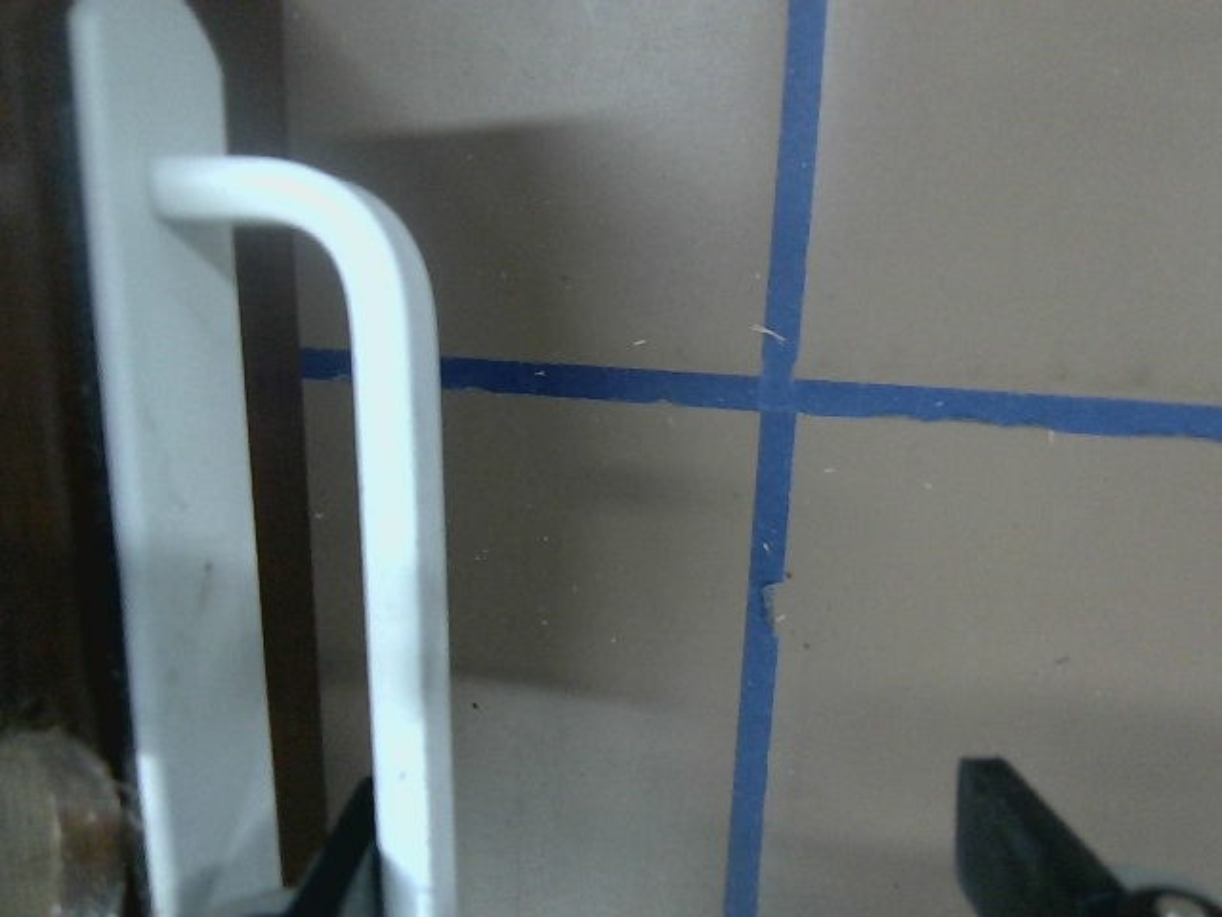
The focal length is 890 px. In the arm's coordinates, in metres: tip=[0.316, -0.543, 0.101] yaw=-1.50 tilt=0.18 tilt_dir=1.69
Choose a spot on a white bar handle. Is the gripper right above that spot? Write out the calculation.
White bar handle: at (197, 190)
Spot straight below the gripper: (721, 619)
Offset right in the picture ≈ -0.067 m
Offset up in the picture ≈ 0.103 m
Picture right, in the arm's axes = (cos(yaw), sin(yaw)) = (cos(-1.50), sin(-1.50)) = (0.071, -0.997)
Picture up, in the arm's axes = (-sin(yaw), cos(yaw)) = (0.997, 0.071)
Move = offset right × picture right + offset up × picture up = -0.067 × (0.071, -0.997) + 0.103 × (0.997, 0.071) = (0.098, 0.074) m
Target = tip + move = (0.316, -0.543) + (0.098, 0.074) = (0.414, -0.469) m
Distance to move = √(0.098² + 0.074²) = 0.123 m
Lined up (within 0.02 m)? 0.123 ≥ 0.02, so no
